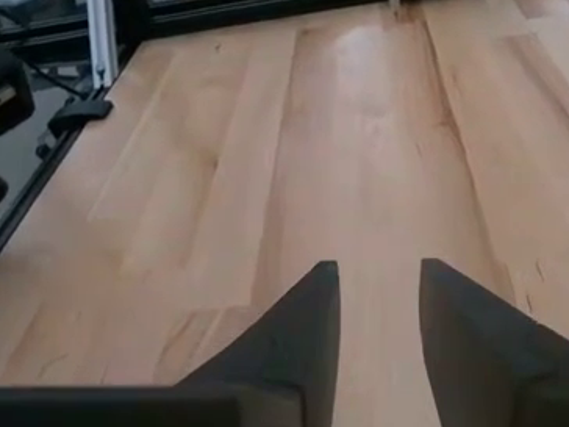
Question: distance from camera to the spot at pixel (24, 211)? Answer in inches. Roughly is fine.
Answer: 16

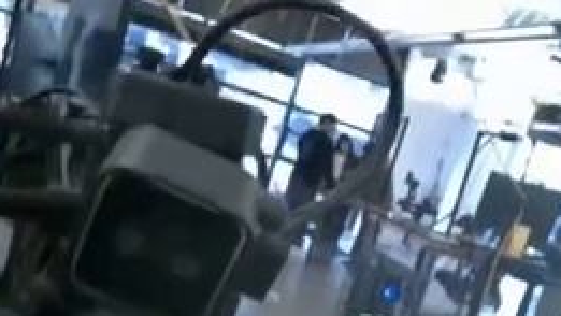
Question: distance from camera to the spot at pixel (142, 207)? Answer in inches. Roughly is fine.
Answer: 8

